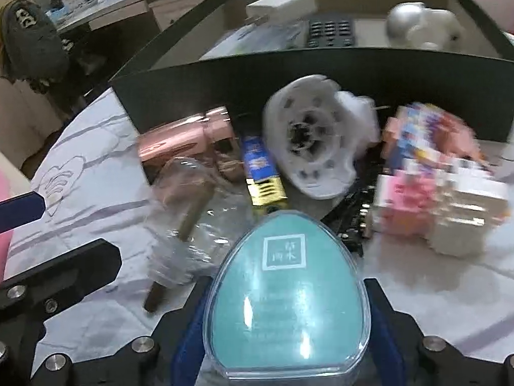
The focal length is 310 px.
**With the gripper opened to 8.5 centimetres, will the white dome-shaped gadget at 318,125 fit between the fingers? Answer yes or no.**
yes

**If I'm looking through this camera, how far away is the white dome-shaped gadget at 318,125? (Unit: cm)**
I'd estimate 14.5 centimetres.

